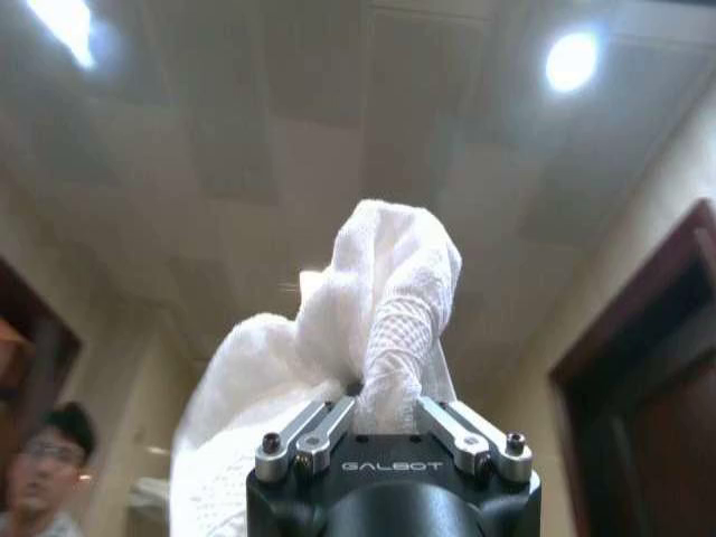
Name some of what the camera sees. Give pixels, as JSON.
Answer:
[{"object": "towel", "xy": [380, 295]}]

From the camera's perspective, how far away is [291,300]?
5.237 feet

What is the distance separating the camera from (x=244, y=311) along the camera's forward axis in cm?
166.0
